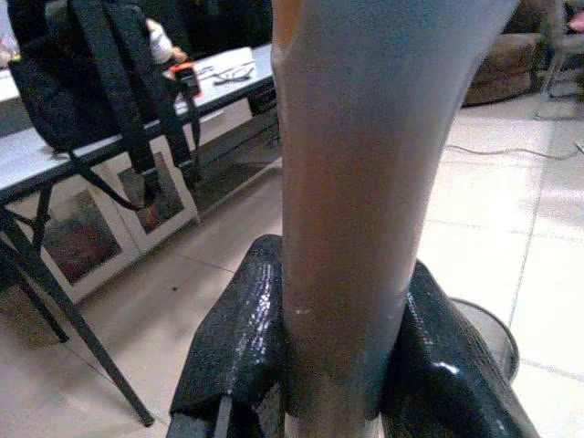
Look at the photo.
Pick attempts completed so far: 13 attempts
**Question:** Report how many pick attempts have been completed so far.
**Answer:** 13 attempts

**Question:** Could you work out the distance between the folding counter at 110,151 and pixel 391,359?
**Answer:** 72.6 centimeters

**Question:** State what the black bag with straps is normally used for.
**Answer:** Carrying belongings.

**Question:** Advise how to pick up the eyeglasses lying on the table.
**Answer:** Gently, by the frame, avoiding the lenses.

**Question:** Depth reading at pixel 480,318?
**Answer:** 69.1 centimeters

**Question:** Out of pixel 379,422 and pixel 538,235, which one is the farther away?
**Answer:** pixel 538,235

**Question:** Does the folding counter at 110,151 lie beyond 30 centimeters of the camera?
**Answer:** yep

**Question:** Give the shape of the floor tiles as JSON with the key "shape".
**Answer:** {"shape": "square"}

